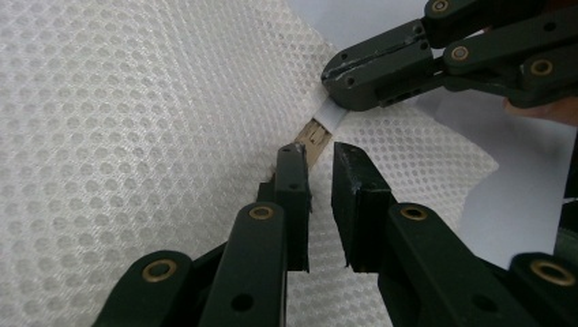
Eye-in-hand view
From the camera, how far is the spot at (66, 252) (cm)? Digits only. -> 7.3
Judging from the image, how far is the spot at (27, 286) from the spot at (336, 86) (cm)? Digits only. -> 11.4
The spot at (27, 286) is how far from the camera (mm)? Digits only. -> 77
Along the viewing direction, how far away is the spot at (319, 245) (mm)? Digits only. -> 103
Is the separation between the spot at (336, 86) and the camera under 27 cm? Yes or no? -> yes
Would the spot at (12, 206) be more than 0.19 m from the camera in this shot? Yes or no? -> no
